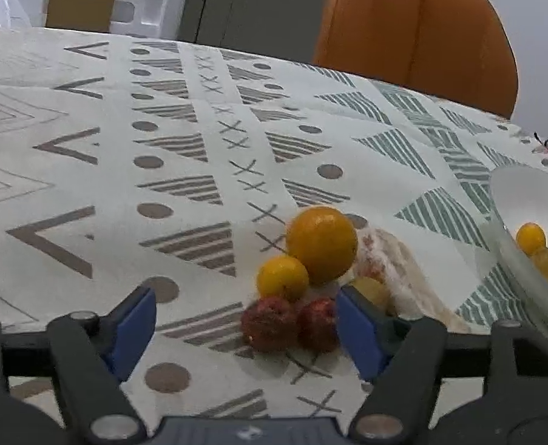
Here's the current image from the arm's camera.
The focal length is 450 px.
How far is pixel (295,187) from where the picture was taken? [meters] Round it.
It's about 0.29 meters away.
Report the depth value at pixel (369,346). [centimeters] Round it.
Close to 11 centimeters.
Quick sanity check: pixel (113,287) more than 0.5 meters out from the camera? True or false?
false
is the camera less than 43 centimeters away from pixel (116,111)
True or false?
true
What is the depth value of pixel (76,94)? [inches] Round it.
It's about 12 inches away.
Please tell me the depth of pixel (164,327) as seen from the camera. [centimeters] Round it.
That's 19 centimeters.
